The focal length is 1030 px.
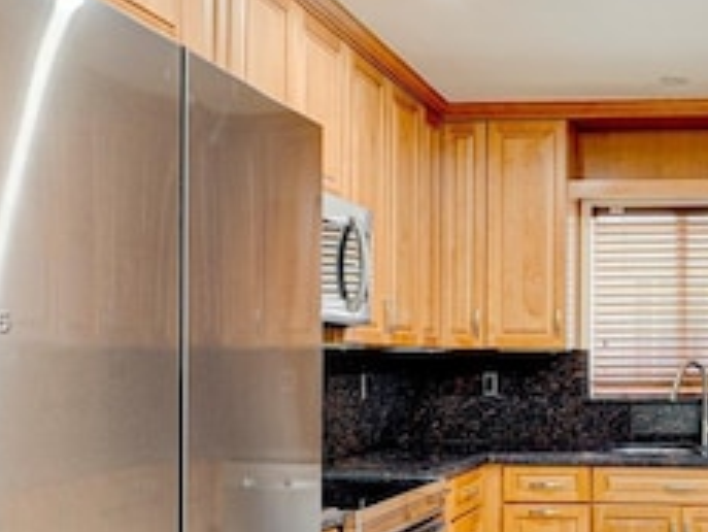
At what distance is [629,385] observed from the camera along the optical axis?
4.76 m

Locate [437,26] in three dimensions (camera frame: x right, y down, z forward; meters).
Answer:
(0.30, -0.81, 3.61)

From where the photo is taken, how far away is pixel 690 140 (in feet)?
15.5

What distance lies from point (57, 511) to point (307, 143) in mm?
885

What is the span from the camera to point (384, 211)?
13.0ft

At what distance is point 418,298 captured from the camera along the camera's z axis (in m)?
4.26

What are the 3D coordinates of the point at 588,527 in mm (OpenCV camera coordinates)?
(977, 1100, 4209)

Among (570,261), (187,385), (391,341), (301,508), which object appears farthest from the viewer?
(570,261)

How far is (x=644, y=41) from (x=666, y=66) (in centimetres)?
34

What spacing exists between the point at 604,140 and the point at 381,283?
5.43 feet

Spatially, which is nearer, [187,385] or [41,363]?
[41,363]

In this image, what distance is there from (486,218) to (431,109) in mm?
533

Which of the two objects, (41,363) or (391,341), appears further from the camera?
(391,341)

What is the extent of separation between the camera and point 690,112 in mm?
4429

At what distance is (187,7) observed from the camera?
80.1 inches

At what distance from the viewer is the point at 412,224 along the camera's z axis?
429cm

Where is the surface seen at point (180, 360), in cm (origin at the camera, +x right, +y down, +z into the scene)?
(-22, 13, 146)

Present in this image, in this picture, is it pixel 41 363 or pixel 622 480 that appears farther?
pixel 622 480

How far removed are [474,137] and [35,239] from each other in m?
3.68

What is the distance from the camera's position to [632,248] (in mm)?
4779

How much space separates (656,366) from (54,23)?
395 cm

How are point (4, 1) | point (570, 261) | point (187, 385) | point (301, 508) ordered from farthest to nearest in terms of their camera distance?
1. point (570, 261)
2. point (301, 508)
3. point (187, 385)
4. point (4, 1)

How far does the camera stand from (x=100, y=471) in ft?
4.23
